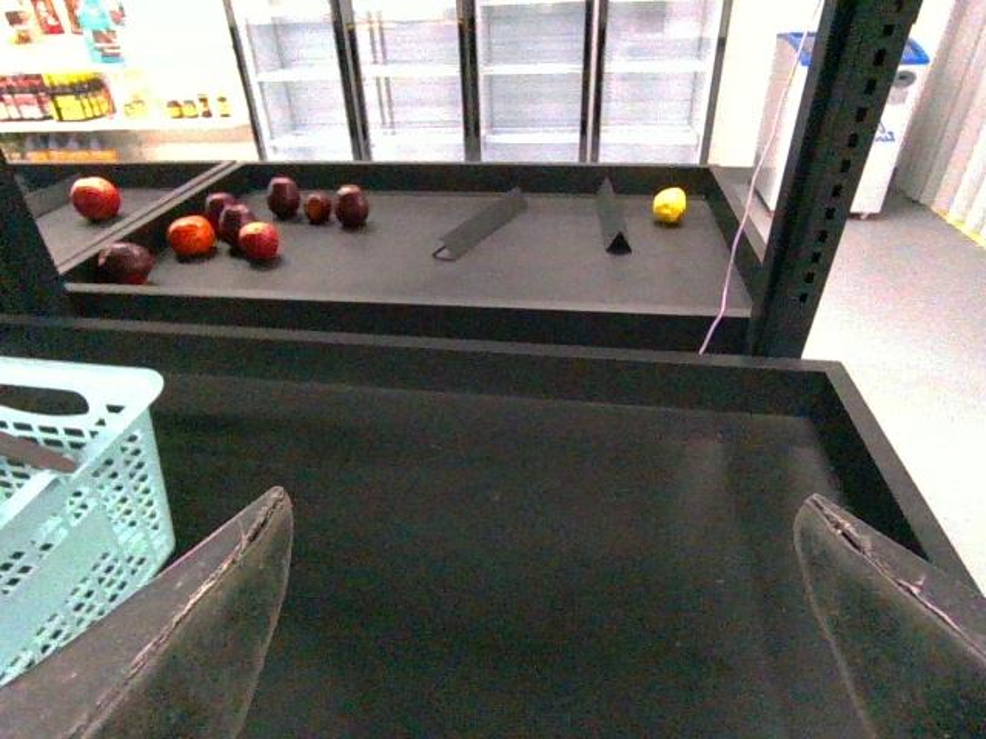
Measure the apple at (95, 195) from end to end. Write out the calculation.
Physical size ≈ 9.9 cm
Edge pixels: (95, 177), (95, 220)
Size in pixels = 220 - 177 = 43 px
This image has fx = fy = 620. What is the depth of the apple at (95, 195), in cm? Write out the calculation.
Distance = focal length × physical size / size in pixels = 620 × 9.9 / 43 = 142.7 cm
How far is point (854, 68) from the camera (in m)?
0.58
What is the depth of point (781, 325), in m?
0.75
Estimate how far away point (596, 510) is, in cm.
64.9
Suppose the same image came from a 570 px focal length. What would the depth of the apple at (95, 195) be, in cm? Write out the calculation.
Distance = focal length × physical size / size in pixels = 570 × 9.9 / 43 = 131.2 cm
